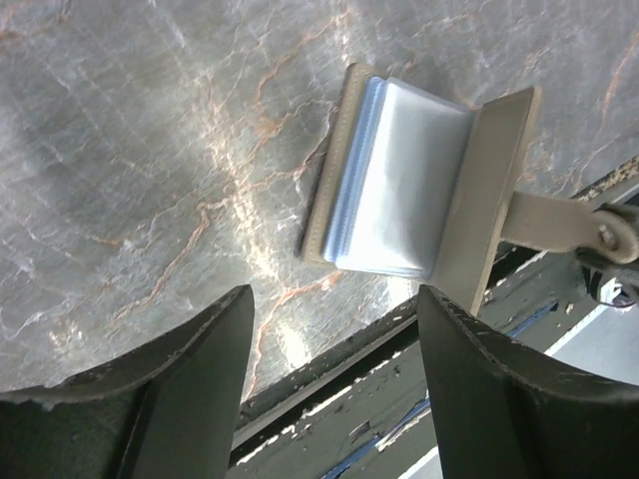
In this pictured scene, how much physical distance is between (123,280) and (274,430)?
132 mm

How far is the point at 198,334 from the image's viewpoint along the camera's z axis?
98 mm

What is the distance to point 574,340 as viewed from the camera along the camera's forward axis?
1.406ft

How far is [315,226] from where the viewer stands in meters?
0.226

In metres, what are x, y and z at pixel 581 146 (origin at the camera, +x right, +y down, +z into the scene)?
(0.210, -0.075, 0.334)

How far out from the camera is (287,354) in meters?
0.244

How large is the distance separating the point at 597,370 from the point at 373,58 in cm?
47.6

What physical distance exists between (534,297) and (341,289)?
0.207 metres

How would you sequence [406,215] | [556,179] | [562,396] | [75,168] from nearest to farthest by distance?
1. [562,396]
2. [75,168]
3. [406,215]
4. [556,179]

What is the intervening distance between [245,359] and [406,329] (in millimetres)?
184

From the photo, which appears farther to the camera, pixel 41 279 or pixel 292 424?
pixel 292 424

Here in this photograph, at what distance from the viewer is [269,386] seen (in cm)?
24.4

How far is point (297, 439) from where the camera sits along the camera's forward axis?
0.267m

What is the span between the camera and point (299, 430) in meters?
0.265

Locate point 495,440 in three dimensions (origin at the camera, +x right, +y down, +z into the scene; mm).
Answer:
(31, 35, 74)

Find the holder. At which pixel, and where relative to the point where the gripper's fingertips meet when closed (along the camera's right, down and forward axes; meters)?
(399,190), offset (0.038, -0.046, 0.084)

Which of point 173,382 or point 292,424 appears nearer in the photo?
point 173,382

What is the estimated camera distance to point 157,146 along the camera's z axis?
0.177 m
